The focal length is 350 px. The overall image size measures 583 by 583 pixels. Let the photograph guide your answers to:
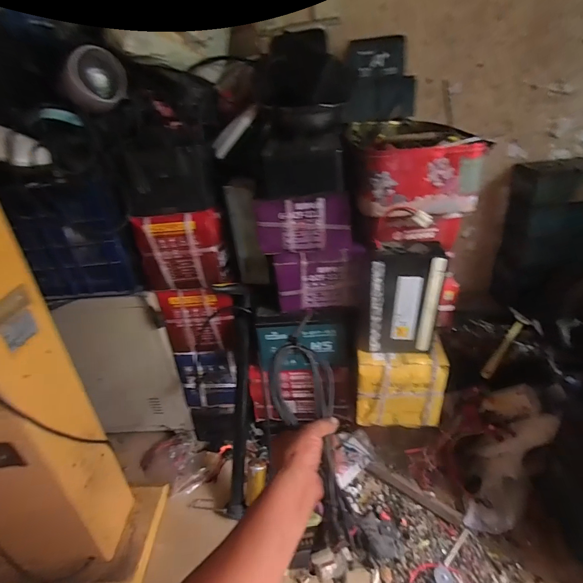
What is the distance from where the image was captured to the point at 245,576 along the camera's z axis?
0.34 metres

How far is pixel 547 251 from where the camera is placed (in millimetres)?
1063

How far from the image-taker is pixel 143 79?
0.79 meters

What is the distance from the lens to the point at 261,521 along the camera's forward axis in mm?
376

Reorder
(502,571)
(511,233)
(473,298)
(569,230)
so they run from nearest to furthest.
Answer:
(502,571), (569,230), (511,233), (473,298)

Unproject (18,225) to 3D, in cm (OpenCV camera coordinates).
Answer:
(-61.9, -14.8, 79.2)

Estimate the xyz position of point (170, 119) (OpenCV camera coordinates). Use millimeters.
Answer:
(-263, -372, 757)

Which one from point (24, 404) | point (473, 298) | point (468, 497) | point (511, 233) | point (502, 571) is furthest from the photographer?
point (473, 298)

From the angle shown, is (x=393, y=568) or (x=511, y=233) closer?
(x=393, y=568)

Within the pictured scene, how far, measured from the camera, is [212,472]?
101.5cm

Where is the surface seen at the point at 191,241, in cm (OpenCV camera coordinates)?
(-22.9, -11.4, 80.1)

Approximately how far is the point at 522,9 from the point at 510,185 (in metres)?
0.47

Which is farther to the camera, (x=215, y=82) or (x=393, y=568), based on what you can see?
(x=215, y=82)

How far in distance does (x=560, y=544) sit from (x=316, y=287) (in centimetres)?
79.0

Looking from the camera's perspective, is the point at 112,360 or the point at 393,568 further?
the point at 112,360

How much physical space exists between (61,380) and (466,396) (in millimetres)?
995

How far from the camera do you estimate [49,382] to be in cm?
63.0

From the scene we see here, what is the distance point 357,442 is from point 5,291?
93.2 cm

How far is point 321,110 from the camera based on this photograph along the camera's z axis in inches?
29.90

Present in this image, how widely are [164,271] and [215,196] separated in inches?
8.60

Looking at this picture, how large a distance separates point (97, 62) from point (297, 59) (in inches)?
16.59

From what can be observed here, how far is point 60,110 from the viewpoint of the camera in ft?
2.30

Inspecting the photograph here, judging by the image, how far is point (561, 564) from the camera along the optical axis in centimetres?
75.7
